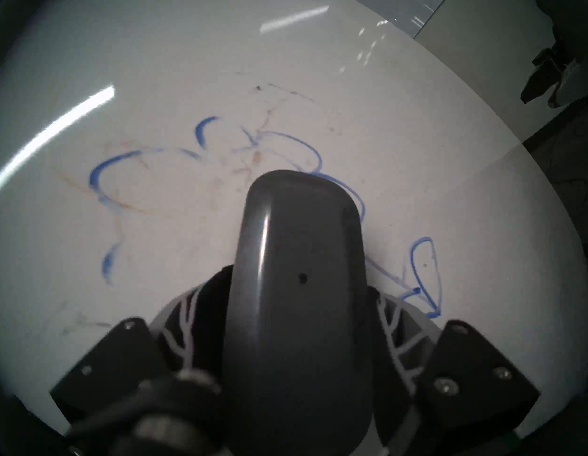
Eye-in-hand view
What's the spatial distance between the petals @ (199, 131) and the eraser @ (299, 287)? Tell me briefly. It's about 11.7 cm.
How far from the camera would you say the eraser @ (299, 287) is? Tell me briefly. It's about 8.6 cm away.
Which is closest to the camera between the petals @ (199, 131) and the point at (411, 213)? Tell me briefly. Should be the petals @ (199, 131).
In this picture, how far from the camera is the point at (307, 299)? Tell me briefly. It's about 8.5 cm away.
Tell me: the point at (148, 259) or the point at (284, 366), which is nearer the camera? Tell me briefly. That's the point at (284, 366).
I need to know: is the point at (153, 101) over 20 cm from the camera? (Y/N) N.
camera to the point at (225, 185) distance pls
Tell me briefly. It's about 13.1 cm away.
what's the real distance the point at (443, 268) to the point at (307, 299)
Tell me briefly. Looks like 14.2 cm.
